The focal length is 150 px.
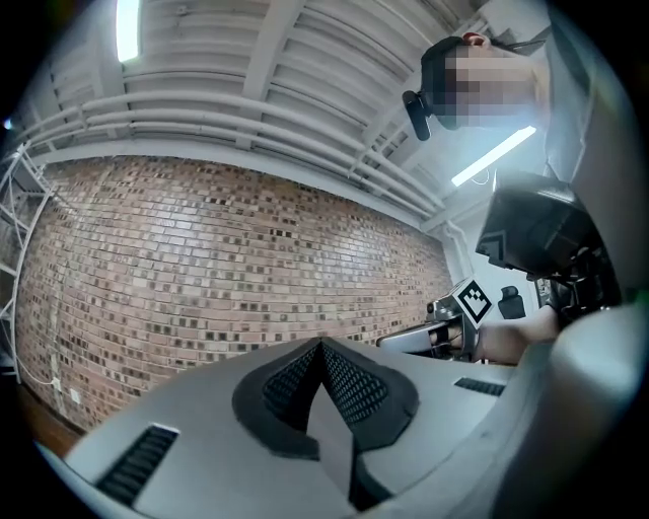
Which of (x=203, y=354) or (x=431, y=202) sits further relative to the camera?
(x=431, y=202)

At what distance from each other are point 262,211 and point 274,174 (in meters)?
0.465

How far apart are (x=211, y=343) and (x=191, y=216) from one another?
847 millimetres

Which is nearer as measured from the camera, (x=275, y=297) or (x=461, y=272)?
(x=275, y=297)

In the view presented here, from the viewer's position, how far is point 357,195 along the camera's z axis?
179.6 centimetres

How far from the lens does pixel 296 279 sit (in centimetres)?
106.8

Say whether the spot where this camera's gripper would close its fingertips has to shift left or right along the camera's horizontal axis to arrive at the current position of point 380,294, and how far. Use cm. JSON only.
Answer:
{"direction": "right", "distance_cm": 52.8}

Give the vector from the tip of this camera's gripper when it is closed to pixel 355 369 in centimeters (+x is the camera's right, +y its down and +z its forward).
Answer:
(0.6, 0.0, -4.8)

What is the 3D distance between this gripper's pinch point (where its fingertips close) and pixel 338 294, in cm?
110.2

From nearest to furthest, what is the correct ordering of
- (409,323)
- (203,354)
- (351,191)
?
(203,354)
(409,323)
(351,191)

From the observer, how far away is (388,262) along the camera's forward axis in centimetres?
162.2

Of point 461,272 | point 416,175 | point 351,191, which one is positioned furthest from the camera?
point 461,272

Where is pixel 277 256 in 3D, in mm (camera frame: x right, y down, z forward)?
(-339, 2, 1060)

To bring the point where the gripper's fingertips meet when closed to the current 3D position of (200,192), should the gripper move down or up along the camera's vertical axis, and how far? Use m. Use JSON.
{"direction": "up", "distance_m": 0.552}

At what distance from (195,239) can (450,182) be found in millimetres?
3384

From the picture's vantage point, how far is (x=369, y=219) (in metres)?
1.736

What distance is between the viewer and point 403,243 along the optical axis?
1.915m

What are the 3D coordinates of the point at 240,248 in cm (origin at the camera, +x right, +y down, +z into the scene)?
(-56.8, -5.3, 95.7)

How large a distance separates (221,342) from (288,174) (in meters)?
1.493

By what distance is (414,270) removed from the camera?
1.830 metres

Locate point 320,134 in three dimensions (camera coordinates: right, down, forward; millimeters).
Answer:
(-42, -1313, 1379)

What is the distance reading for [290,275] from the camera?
1059mm

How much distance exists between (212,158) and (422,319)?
2.796 m

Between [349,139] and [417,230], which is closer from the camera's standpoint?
[349,139]

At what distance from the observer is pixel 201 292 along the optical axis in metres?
0.753

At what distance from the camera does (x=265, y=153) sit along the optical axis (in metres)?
1.363

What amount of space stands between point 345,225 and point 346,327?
94.5 cm
